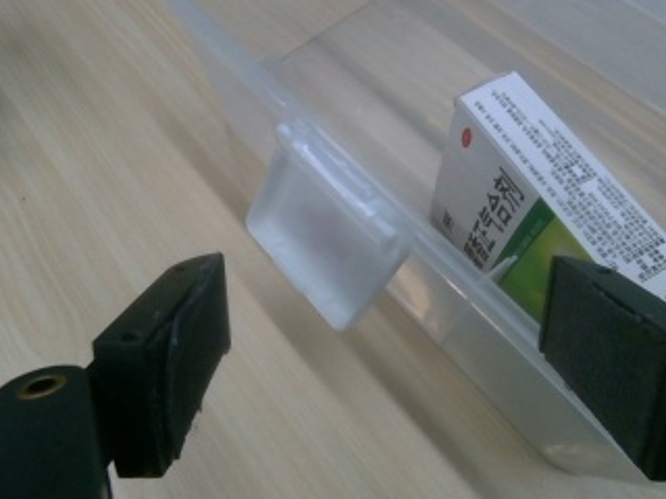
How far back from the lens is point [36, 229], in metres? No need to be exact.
0.27 metres.
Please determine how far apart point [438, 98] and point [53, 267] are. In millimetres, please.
253 millimetres.
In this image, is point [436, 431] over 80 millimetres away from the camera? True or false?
True.
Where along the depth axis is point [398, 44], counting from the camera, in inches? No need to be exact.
12 inches.
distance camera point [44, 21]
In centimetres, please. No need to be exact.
35 centimetres.
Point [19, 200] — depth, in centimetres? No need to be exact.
28 centimetres.
